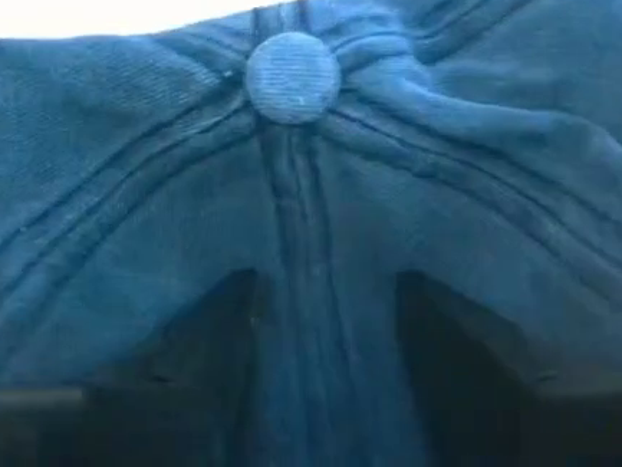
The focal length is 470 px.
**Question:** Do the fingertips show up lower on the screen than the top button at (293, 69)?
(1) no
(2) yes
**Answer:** 2

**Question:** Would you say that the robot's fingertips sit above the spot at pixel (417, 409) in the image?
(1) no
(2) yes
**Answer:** 2

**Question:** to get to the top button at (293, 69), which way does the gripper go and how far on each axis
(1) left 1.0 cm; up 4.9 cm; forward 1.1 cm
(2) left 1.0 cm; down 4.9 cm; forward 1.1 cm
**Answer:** 1

